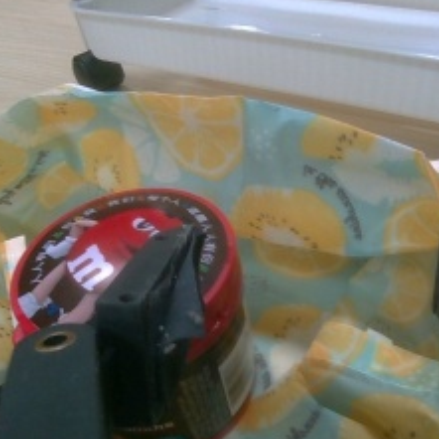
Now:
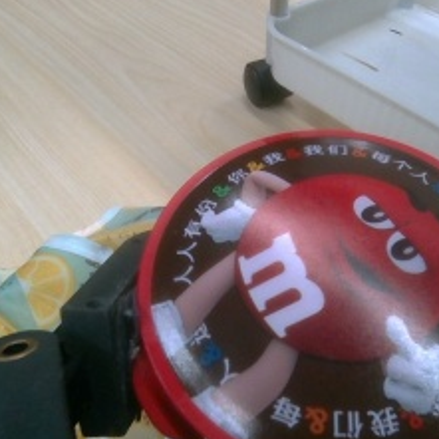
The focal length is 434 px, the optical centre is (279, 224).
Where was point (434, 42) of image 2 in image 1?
[239, 7]
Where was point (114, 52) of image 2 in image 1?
out of view
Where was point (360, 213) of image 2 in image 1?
moved
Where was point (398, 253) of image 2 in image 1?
moved
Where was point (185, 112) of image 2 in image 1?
hidden
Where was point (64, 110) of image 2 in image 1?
out of view
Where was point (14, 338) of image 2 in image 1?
on the gripper
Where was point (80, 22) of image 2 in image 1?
out of view
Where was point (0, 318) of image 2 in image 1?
out of view
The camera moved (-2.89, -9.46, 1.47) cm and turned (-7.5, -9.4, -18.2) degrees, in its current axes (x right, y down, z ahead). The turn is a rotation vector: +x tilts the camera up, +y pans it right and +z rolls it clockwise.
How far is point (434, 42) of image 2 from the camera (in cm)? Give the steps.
In image 1: (239, 7)
Lens distortion: small
Corrected for the turn = (239, 7) rotated by (7.5, 9.4, 18.2) degrees = (395, -62)
Shift in y = -62 - 42 = -104 px
Pixels from centre = -62 - 224 = -286 px
Depth = (focal length * move down - pixels from centre * move ahead) / shift = (434 * (-9.46) - (-286) * 1.47) / (-104) = (-4105.64 - (-420.42)) / (-104) = -3685.22 / (-104) = 35.4 cm
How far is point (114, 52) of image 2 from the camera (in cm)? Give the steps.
In image 1: out of view, so can't triangulate
Depth ~ 38.8 cm
